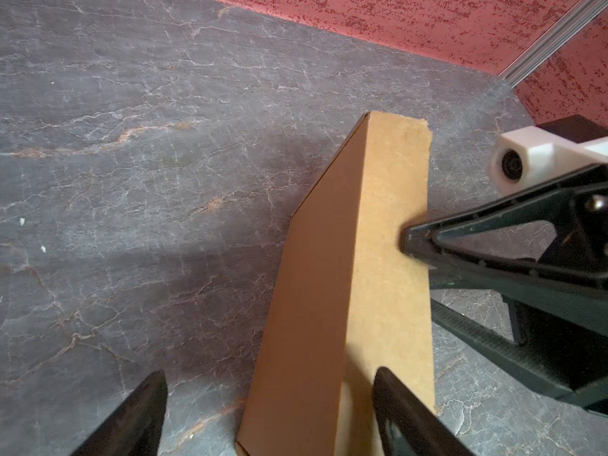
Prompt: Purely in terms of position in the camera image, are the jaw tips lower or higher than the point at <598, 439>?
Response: Higher

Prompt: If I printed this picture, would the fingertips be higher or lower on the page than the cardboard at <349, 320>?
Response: Lower

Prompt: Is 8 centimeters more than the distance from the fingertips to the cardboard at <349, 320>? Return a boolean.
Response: True

